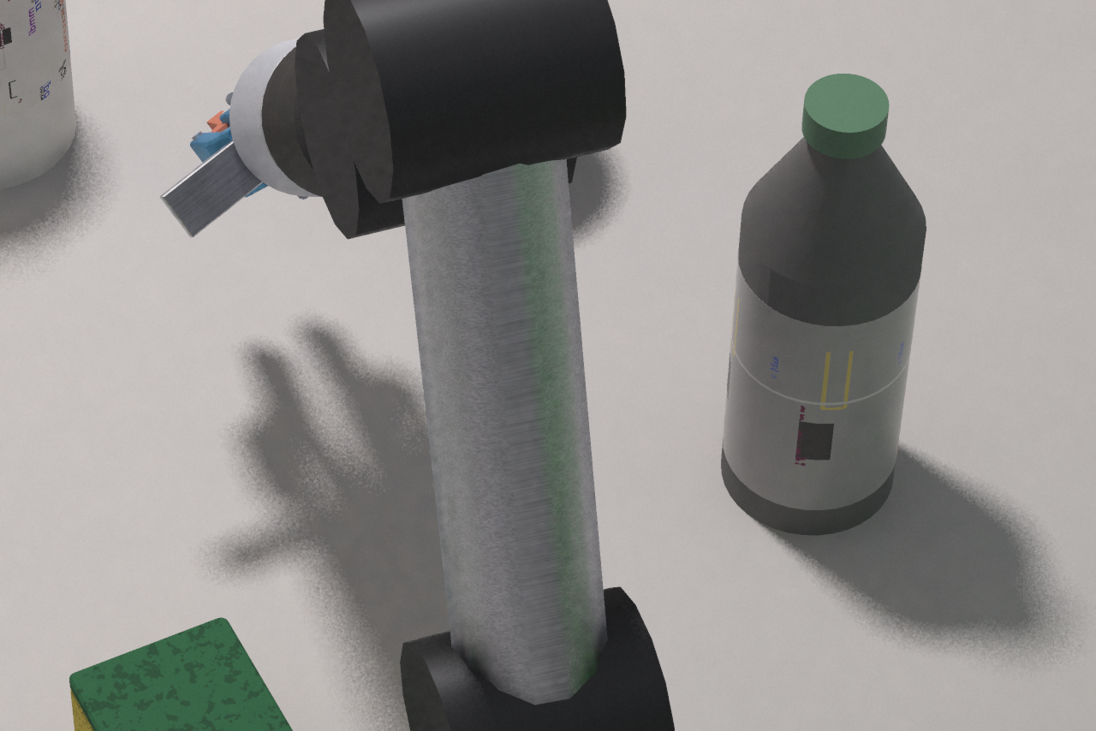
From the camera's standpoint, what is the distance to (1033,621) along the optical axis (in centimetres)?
151.9

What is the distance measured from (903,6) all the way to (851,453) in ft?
1.00

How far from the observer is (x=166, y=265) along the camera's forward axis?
1633 mm

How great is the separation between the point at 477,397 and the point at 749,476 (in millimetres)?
316

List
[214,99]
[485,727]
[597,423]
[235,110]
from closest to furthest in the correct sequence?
1. [485,727]
2. [235,110]
3. [597,423]
4. [214,99]

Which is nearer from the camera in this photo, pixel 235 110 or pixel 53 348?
pixel 235 110

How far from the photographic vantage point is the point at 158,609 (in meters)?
1.51

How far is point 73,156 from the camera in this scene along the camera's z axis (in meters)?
1.67

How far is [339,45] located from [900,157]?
525 millimetres

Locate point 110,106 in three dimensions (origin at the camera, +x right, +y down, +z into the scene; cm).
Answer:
(-18.4, -10.9, 169.4)

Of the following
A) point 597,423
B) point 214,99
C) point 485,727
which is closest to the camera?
point 485,727

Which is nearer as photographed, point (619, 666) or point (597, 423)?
point (619, 666)

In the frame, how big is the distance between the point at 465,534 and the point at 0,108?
0.44 meters

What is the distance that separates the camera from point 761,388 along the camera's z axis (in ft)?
4.91

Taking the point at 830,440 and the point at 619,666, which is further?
the point at 830,440

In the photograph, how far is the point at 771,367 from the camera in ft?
4.87

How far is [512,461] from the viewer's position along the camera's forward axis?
4.090ft

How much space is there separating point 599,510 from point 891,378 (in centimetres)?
13.1

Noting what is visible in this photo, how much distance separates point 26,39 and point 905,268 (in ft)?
1.26

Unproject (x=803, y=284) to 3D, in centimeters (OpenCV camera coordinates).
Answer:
(9.2, -2.9, 144.4)

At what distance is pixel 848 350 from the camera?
1468 millimetres

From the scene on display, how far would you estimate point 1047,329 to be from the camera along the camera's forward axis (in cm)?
162.0

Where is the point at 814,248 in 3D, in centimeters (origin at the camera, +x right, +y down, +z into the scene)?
(9.5, -4.2, 143.9)
